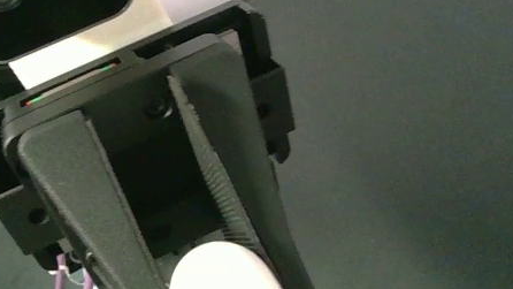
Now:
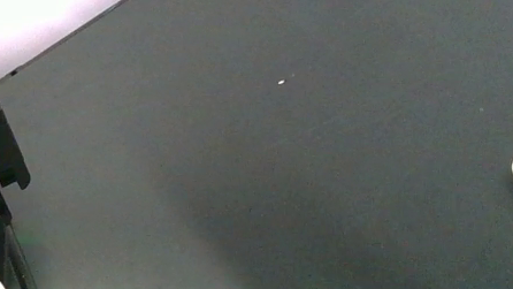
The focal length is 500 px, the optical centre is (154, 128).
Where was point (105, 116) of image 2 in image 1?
[294, 83]
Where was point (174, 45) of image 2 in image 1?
[382, 6]
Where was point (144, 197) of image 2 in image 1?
[335, 178]
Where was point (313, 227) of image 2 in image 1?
out of view
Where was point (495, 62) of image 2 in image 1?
out of view
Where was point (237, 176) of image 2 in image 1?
[457, 168]
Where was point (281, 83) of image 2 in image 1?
out of view
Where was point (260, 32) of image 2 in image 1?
out of view
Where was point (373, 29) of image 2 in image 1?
out of view
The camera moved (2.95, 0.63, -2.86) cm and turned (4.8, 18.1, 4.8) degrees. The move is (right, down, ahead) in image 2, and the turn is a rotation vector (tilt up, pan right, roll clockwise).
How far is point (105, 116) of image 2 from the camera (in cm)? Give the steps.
Same point in image 1: (294, 83)
Lens distortion: small
Without the rotation = (294, 83) rotated by (-4.8, -18.1, -4.8) degrees = (130, 122)
Disparity in x = 130 - 105 = 25 px
Pixels from centre = 130 - 154 = -24 px
Depth = (focal length * move right - pixels from centre * move ahead) / disparity = (500 * 2.95 - (-24) * (-2.86)) / 25 = (1475 - 68.64) / 25 = 1406.36 / 25 = 56.3 cm
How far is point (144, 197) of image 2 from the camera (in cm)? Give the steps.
Same point in image 1: (335, 178)
Lens distortion: small
Without the rotation = (335, 178) rotated by (-4.8, -18.1, -4.8) degrees = (176, 208)
Disparity in x = 176 - 144 = 32 px
Pixels from centre = 176 - 154 = 22 px
Depth = (focal length * move right - pixels from centre * move ahead) / disparity = (500 * 2.95 - 22 * (-2.86)) / 32 = (1475 - (-62.92)) / 32 = 1537.92 / 32 = 48.1 cm
